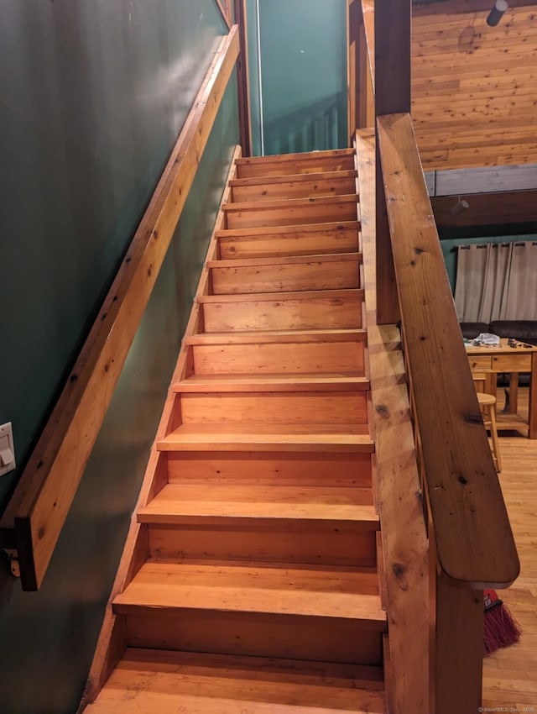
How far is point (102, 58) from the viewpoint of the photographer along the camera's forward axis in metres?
1.42

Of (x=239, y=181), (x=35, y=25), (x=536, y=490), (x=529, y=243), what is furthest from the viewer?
(x=529, y=243)

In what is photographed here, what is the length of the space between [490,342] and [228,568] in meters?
3.32

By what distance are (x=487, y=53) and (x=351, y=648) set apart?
552 centimetres

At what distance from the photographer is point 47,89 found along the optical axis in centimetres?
112

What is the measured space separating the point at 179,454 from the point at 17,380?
844 millimetres

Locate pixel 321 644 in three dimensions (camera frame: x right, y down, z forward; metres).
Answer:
(0.16, 0.86, 1.28)

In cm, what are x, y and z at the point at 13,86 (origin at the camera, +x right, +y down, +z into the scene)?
(-59, -62, 98)

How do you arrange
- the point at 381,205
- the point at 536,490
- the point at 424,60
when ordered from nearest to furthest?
1. the point at 381,205
2. the point at 536,490
3. the point at 424,60

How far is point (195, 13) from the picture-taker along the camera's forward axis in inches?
99.8

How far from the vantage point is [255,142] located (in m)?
4.84

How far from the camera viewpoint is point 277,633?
1.29 m

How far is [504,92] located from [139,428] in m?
5.13

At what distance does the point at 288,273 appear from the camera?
2473mm

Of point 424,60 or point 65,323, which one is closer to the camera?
point 65,323

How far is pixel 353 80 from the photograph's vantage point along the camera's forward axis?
13.5ft

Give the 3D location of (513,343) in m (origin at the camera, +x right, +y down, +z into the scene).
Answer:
(2.23, -0.13, 3.89)

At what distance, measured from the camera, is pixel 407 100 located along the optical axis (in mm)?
1522

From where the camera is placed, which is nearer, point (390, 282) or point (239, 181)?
point (390, 282)

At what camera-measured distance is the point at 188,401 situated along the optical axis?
6.27 ft

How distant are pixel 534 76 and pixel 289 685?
5.63 meters

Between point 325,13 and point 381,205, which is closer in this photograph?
point 381,205

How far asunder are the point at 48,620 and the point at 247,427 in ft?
3.11
